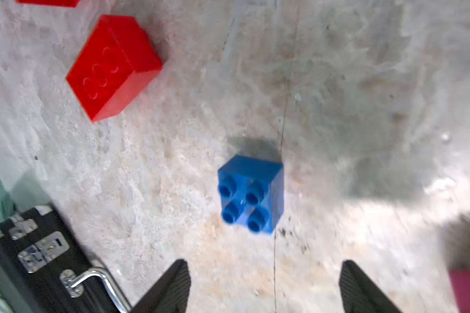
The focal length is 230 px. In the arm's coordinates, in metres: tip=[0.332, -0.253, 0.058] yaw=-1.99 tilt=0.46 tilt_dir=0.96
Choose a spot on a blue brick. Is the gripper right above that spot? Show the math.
Blue brick: at (250, 193)
Spot straight below the gripper: (298, 201)
Gap right in the picture ≈ -0.019 m
Gap up in the picture ≈ 0.015 m
Picture right, in the arm's axes = (cos(yaw), sin(yaw)) = (cos(-1.99), sin(-1.99)) = (-0.407, -0.913)
Picture up, in the arm's axes = (-sin(yaw), cos(yaw)) = (0.913, -0.407)
Move = gap right × picture right + gap up × picture up = -0.019 × (-0.407, -0.913) + 0.015 × (0.913, -0.407) = (0.021, 0.011) m
Target = tip + move = (0.332, -0.253) + (0.021, 0.011) = (0.353, -0.242) m
Length of the move = √(0.021² + 0.011²) = 0.024 m
Lined up (within 0.02 m)? 0.024 ≥ 0.02, so no
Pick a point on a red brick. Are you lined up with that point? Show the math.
Red brick: at (114, 66)
Spot straight below the gripper: (298, 201)
Gap right in the picture ≈ -0.103 m
Gap up in the picture ≈ 0.070 m
Picture right, in the arm's axes = (cos(yaw), sin(yaw)) = (cos(-1.99), sin(-1.99)) = (-0.407, -0.913)
Picture up, in the arm's axes = (-sin(yaw), cos(yaw)) = (0.913, -0.407)
Move = gap right × picture right + gap up × picture up = -0.103 × (-0.407, -0.913) + 0.070 × (0.913, -0.407) = (0.106, 0.066) m
Target = tip + move = (0.332, -0.253) + (0.106, 0.066) = (0.438, -0.187) m
Length of the move = √(0.106² + 0.066²) = 0.125 m
Lined up (within 0.02 m)? 0.125 ≥ 0.02, so no
